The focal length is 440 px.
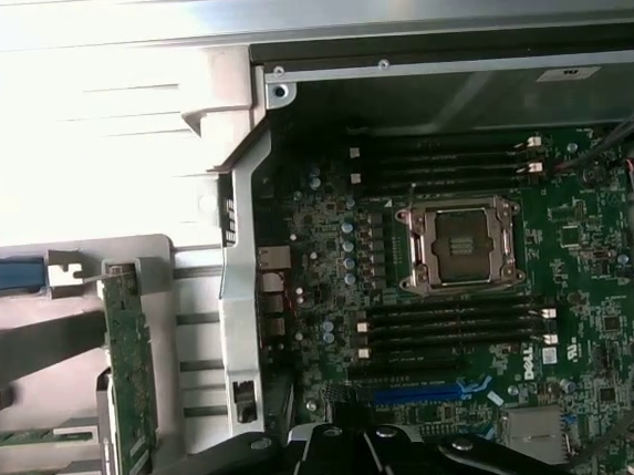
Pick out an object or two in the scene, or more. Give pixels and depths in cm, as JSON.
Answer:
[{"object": "open processor socket", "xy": [460, 243], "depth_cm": 35.1}, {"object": "motherboard", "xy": [588, 259], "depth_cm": 35.3}]

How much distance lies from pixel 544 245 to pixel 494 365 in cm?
10.7

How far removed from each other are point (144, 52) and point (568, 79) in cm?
32.8

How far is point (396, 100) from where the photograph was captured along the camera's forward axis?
0.29 m

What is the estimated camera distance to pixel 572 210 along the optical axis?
0.36 metres

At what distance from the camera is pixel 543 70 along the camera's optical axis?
0.24m

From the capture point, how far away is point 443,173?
35.5 cm

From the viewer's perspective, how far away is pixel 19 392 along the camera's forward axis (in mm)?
358

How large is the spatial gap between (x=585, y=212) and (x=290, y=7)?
11.88 inches

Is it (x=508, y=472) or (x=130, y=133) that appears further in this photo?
(x=130, y=133)

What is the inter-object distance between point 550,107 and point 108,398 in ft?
1.21

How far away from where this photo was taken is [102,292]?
287 mm

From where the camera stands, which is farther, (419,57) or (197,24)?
(197,24)

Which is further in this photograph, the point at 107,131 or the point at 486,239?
the point at 107,131

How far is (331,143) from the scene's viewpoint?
35.7 centimetres

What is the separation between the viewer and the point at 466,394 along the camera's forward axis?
338 mm

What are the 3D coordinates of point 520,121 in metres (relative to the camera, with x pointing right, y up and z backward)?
(0.160, 0.091, -0.343)

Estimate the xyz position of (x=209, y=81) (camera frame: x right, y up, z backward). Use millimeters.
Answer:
(-50, 73, -208)
